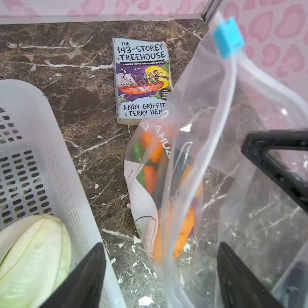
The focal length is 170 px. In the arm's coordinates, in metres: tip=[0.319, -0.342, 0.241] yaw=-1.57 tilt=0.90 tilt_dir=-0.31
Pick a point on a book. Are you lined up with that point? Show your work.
Book: pixel (141, 79)
Spot straight below the gripper: (108, 235)
Gap right in the image ≈ 0.037 m
Gap up in the image ≈ 0.297 m
Image right, in the arm's axes = (cos(yaw), sin(yaw)) = (cos(-1.57), sin(-1.57)) = (0.001, -1.000)
Image up, in the arm's axes = (-sin(yaw), cos(yaw)) = (1.000, 0.001)
Move = gap right × image right + gap up × image up = 0.037 × (0.001, -1.000) + 0.297 × (1.000, 0.001) = (0.297, -0.037) m
Target = tip + move = (0.319, -0.342) + (0.297, -0.037) = (0.616, -0.379) m
Distance to move = √(0.297² + (-0.037)²) = 0.299 m
Lined up (within 0.02 m)? 0.299 ≥ 0.02, so no
